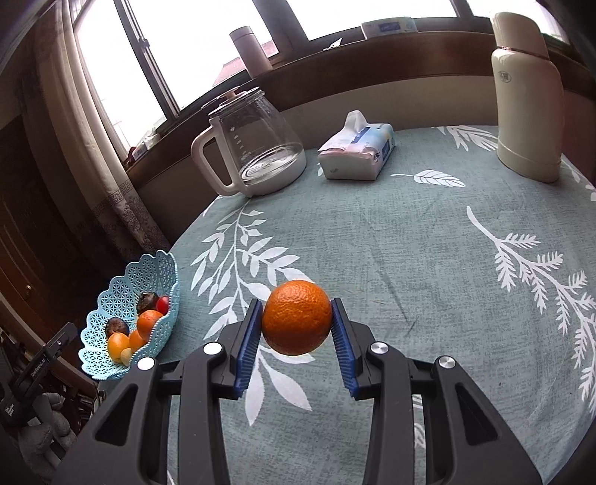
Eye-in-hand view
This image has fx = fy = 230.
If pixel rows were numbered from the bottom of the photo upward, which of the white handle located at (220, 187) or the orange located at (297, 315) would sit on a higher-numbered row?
the white handle
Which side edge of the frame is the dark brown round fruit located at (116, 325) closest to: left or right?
left
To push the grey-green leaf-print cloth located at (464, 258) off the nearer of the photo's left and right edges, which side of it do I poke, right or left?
left
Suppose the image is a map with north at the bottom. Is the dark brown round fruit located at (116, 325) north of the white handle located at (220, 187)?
yes
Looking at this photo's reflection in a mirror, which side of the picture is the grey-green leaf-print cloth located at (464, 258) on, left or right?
left
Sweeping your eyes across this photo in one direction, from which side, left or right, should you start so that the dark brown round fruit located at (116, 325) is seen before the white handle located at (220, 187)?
left
